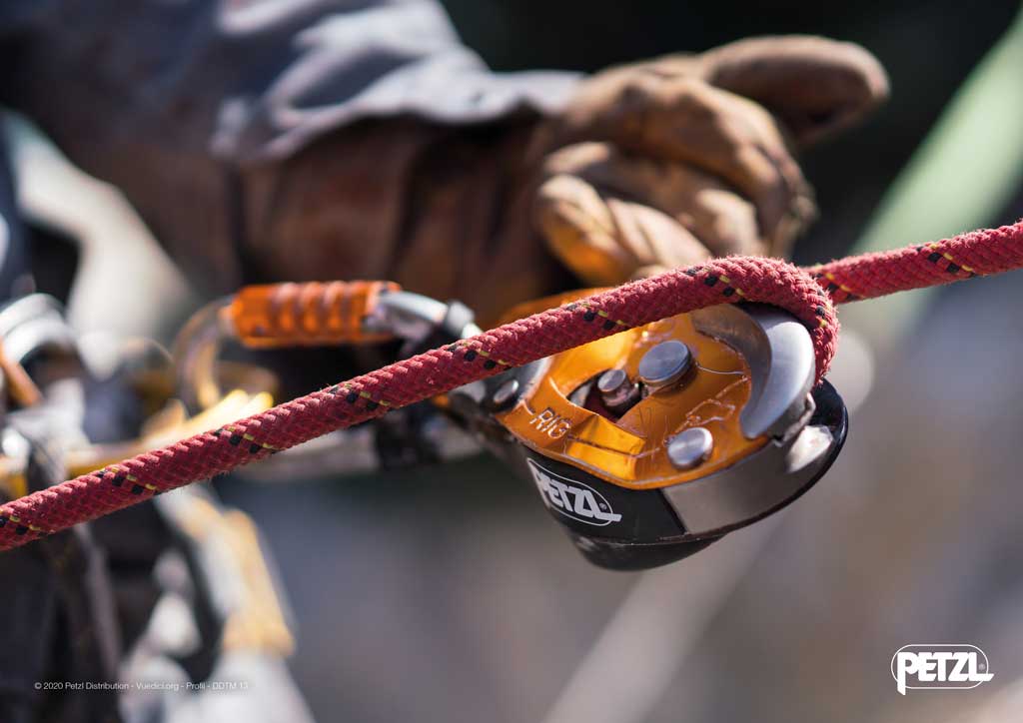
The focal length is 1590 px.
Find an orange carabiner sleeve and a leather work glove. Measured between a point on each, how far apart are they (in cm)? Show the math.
Orange carabiner sleeve: at (307, 314), depth ~ 47.7 cm
Leather work glove: at (565, 180), depth ~ 51.0 cm
Difference across the image ~ 9.0 cm
Depth difference = 51.0 - 47.7 = 3.3 cm
Total distance = sqrt(difference across the image**2 + depth difference**2) = sqrt(9.0**2 + 3.3**2) = 9.6 cm
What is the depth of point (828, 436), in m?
0.378
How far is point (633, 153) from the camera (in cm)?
52.4
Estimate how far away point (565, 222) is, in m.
0.497
